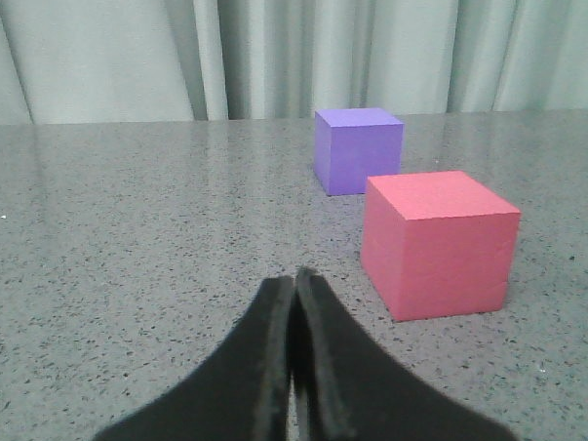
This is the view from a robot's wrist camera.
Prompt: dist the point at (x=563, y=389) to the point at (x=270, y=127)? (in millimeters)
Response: 454 millimetres.

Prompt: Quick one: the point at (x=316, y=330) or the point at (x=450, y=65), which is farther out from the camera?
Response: The point at (x=450, y=65).

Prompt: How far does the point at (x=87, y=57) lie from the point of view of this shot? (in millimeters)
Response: 575 millimetres.

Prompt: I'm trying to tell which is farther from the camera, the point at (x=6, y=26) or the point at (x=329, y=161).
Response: The point at (x=6, y=26).

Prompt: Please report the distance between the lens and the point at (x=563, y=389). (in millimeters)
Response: 212 millimetres.

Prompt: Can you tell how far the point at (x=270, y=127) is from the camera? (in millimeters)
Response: 597 millimetres.

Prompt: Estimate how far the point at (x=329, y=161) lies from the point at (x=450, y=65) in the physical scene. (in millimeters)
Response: 357 millimetres.

